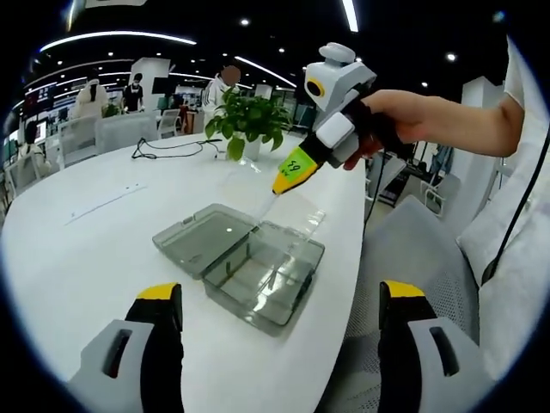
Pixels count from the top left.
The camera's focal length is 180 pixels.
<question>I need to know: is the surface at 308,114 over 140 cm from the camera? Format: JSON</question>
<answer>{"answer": true}</answer>
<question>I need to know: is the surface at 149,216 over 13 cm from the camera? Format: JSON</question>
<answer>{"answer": true}</answer>
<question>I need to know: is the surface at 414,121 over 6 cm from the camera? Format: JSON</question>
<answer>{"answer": true}</answer>
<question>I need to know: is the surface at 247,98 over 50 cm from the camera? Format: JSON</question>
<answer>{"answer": true}</answer>
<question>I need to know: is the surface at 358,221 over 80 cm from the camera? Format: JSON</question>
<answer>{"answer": false}</answer>
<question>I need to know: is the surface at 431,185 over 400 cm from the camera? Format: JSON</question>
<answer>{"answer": false}</answer>
